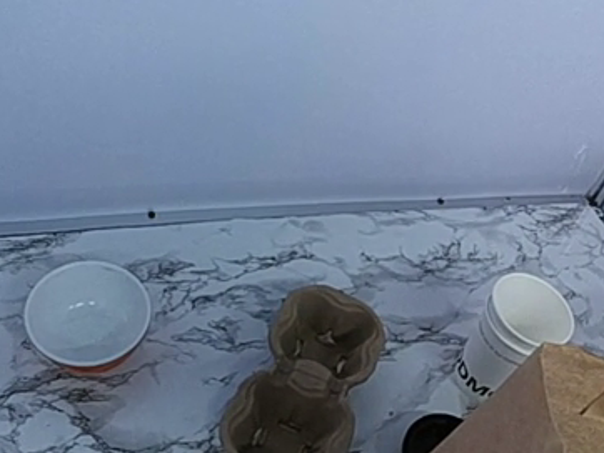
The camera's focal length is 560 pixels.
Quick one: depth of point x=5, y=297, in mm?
Maybe 531 mm.
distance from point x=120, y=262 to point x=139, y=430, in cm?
Straight line: 20.2 cm.
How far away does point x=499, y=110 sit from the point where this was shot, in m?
The depth is 0.728 m.
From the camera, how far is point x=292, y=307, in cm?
54.3 cm from the camera.
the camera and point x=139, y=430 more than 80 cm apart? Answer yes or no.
no
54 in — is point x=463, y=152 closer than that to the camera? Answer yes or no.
yes
